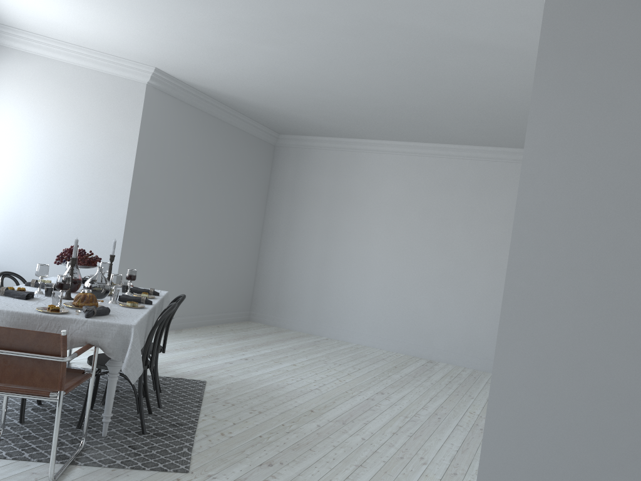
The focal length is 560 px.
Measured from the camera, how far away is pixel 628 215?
1890mm

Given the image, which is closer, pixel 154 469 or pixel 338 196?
pixel 154 469

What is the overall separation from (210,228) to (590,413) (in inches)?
280

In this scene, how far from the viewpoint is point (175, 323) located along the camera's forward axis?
26.1 feet

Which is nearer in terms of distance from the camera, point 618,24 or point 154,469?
point 618,24

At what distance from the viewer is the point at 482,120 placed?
6981 millimetres

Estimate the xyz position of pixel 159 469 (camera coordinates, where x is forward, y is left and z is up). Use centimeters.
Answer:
(334, 97, -138)

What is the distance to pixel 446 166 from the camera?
8735mm

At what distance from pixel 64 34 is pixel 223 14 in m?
2.27

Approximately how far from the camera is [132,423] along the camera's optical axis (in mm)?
4029

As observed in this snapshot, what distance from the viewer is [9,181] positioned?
20.4 feet

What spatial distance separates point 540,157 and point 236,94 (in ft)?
19.8

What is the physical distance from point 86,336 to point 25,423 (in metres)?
1.02

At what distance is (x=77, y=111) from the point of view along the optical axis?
650 centimetres

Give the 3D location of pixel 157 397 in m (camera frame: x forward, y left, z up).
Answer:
(4.46, 1.31, -1.26)

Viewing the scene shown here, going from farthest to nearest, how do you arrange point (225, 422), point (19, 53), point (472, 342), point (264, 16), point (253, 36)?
point (472, 342) > point (19, 53) > point (253, 36) > point (264, 16) > point (225, 422)

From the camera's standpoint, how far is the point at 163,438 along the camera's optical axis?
12.6 feet

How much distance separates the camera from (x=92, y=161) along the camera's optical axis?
660 cm

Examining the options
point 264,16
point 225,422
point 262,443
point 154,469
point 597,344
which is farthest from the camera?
point 264,16

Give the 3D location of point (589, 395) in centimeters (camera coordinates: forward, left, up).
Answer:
(190, -92, -53)

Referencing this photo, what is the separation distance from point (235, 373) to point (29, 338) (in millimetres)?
3208

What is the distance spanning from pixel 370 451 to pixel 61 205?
15.0 feet
